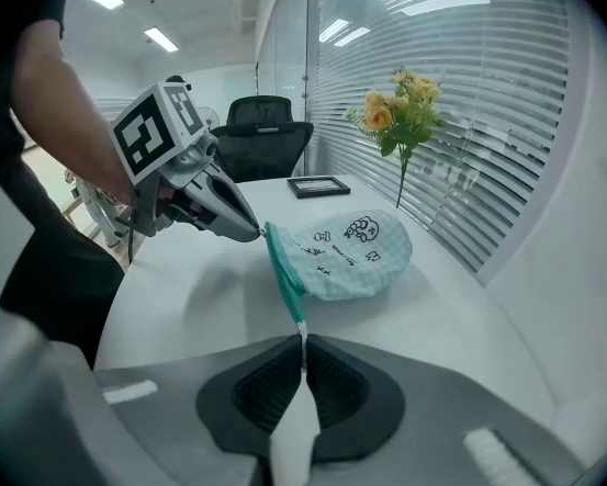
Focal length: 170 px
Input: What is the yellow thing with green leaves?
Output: It is a bunch of yellow flowers.
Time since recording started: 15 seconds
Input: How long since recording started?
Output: 15 seconds
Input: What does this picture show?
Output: Two grippers hold a light patterned fabric pouch over a white table in an office, with flowers, a chair and window blinds behind.
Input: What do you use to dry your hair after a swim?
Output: A towel
Input: What's the z-distance of the pouch at <355, 252> from the camera? Tell me briefly.
Output: The pouch at <355, 252> is at a depth of 19.4 centimeters.
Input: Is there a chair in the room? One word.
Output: Yes
